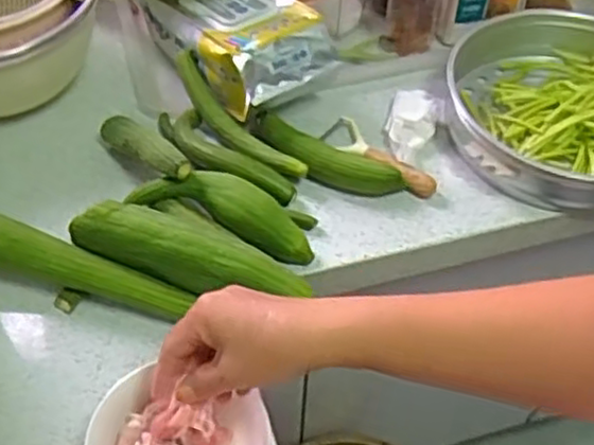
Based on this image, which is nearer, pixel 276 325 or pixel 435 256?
pixel 276 325

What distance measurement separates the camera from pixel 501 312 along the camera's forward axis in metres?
0.416

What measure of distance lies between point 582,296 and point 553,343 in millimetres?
31

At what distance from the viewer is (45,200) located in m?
0.740

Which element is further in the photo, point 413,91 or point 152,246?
point 413,91

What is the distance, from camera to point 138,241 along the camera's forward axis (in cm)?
61.2

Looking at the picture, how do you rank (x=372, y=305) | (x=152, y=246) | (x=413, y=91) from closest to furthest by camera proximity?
(x=372, y=305) < (x=152, y=246) < (x=413, y=91)

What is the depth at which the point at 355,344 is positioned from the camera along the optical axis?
0.429 meters

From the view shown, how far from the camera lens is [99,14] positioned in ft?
2.953

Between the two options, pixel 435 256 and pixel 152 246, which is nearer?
pixel 152 246

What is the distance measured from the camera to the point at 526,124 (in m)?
0.782

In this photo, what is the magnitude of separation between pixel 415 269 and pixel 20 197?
40.3cm

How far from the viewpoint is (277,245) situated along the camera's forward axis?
0.671 m

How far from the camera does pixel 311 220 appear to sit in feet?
2.328

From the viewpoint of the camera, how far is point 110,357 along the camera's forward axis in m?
0.616

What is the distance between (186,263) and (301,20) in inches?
11.79

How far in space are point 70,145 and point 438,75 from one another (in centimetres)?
42.7

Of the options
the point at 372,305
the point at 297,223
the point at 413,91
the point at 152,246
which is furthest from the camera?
the point at 413,91

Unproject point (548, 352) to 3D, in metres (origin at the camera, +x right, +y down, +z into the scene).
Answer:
(0.139, 0.072, 0.408)

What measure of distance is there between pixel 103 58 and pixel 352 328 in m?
0.568

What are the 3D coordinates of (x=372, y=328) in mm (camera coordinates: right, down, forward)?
(44, 62, 428)

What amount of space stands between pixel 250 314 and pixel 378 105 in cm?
46.1

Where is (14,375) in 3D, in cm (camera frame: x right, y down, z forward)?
(-23.6, 12.8, 60.9)
